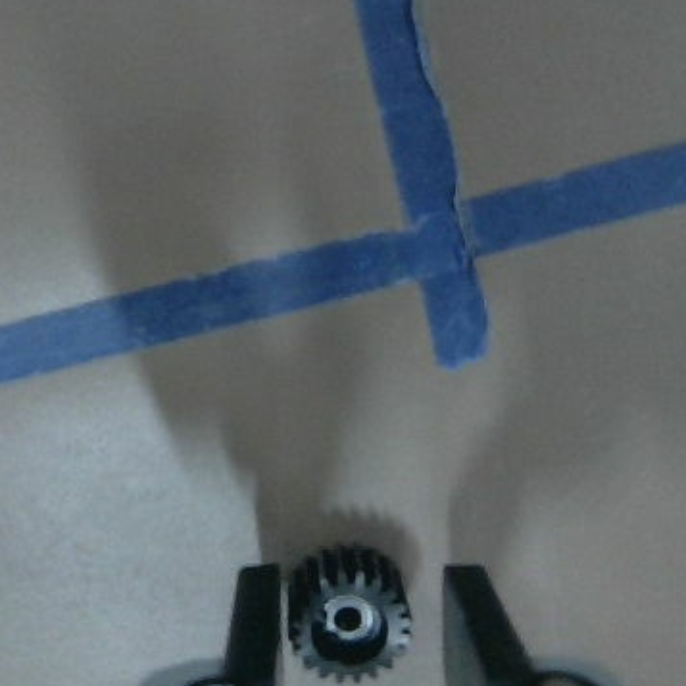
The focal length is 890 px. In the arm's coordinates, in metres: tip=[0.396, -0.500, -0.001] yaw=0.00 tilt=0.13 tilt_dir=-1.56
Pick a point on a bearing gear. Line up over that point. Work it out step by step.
Bearing gear: at (350, 617)
Going straight down, the gripper lands at: (361, 621)
Offset right in the picture ≈ -0.001 m
Offset up in the picture ≈ 0.001 m
Picture right, in the arm's axes = (cos(yaw), sin(yaw)) = (cos(0.00), sin(0.00)) = (1.000, 0.000)
Picture up, in the arm's axes = (-sin(yaw), cos(yaw)) = (0.000, 1.000)
Move = offset right * picture right + offset up * picture up = -0.001 * (1.000, 0.000) + 0.001 * (0.000, 1.000) = (-0.001, 0.001) m
New position = tip + move = (0.396, -0.500) + (-0.001, 0.001) = (0.395, -0.499) m
Length of the move = sqrt((-0.001)^2 + 0.001^2) = 0.001 m
Lined up before moving (within 0.02 m)? 0.001 < 0.02, so yes
